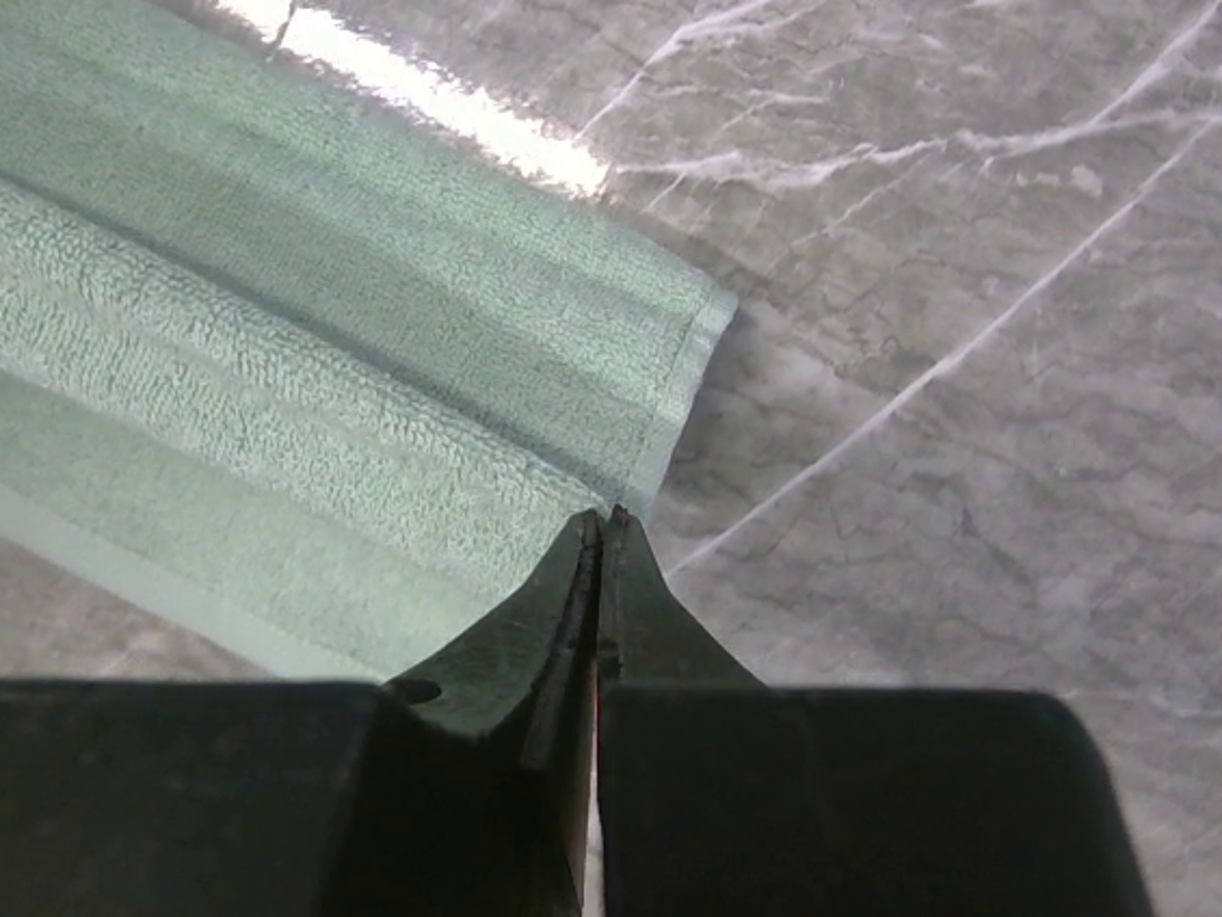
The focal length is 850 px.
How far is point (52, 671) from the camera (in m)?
0.246
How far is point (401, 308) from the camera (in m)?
0.206
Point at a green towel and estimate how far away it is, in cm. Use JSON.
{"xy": [280, 368], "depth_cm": 18.0}
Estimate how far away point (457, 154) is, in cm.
21.8
